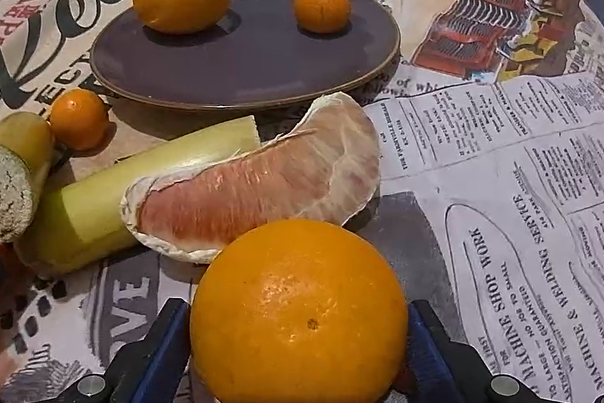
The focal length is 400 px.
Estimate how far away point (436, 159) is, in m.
0.178
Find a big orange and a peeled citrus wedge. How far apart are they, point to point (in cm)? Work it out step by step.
Big orange: pixel (297, 322), depth ≈ 9.3 cm
Peeled citrus wedge: pixel (318, 172), depth ≈ 14.5 cm
Difference in the image plane ≈ 4.2 cm
Depth difference = 14.5 − 9.3 = 5.2 cm
Straight-line distance = √(difference in the image plane² + depth difference²) = √(4.2² + 5.2²) = 6.7 cm
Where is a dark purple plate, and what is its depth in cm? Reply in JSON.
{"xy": [250, 63], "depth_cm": 22.3}
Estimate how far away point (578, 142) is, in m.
0.178
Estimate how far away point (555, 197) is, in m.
0.161
